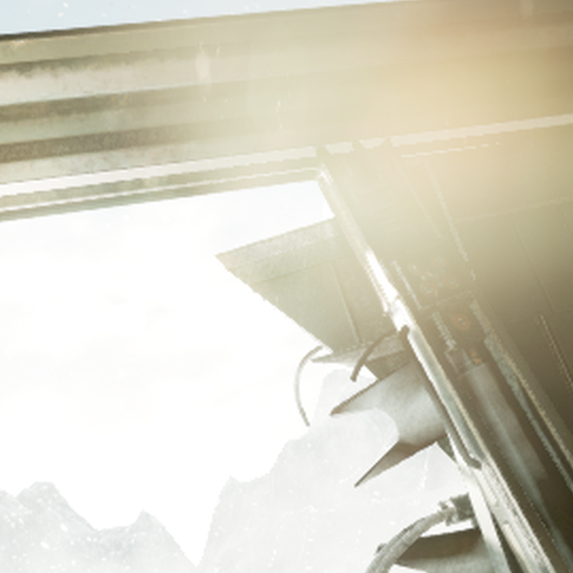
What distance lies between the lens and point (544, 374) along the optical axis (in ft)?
8.61

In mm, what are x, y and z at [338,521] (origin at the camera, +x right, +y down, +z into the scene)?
(4166, 19551, 59133)

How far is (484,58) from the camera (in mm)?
2865

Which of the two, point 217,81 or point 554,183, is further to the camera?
point 554,183

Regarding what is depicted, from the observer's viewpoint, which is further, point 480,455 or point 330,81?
point 330,81

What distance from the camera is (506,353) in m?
2.38

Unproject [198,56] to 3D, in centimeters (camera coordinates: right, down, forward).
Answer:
(-34, -89, 254)

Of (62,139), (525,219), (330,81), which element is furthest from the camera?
(525,219)

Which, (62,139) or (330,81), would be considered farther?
(330,81)

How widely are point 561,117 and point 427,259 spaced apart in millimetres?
1146

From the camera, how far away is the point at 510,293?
2750 millimetres

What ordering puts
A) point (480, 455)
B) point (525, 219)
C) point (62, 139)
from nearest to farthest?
point (480, 455)
point (62, 139)
point (525, 219)

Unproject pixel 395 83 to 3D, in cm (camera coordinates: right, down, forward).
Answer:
(44, -85, 280)

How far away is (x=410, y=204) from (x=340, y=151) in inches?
15.6

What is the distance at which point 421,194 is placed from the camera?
8.66 ft

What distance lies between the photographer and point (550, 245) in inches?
112

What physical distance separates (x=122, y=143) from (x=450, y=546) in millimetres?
2052

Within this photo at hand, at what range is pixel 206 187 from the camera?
9.05ft

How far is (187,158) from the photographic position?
105 inches

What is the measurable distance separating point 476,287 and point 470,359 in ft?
0.88

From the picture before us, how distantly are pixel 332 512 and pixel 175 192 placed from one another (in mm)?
60674

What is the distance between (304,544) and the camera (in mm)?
56374

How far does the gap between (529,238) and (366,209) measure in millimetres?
744
